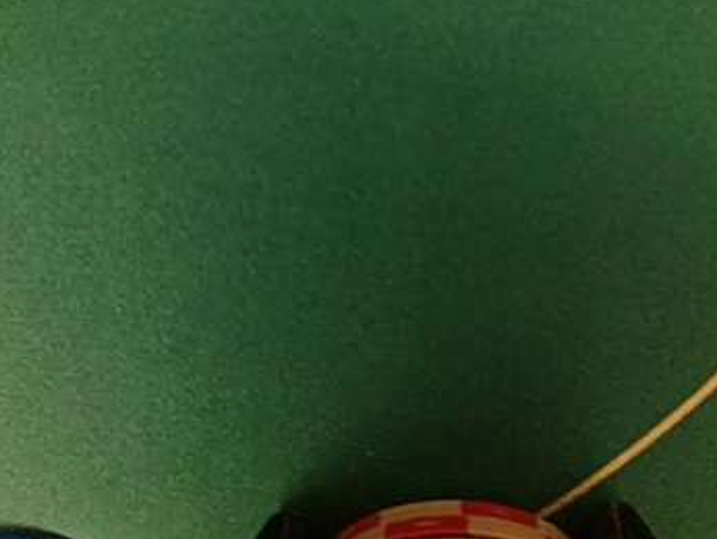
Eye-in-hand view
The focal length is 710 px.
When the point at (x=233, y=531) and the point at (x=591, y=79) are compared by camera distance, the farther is the point at (x=233, y=531).
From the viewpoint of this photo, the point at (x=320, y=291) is 0.086 m away.
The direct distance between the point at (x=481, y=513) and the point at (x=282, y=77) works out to 0.059 m.
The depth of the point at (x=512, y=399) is 0.089 m.
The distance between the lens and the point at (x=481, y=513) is 0.087 m.
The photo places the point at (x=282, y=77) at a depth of 0.079 m.
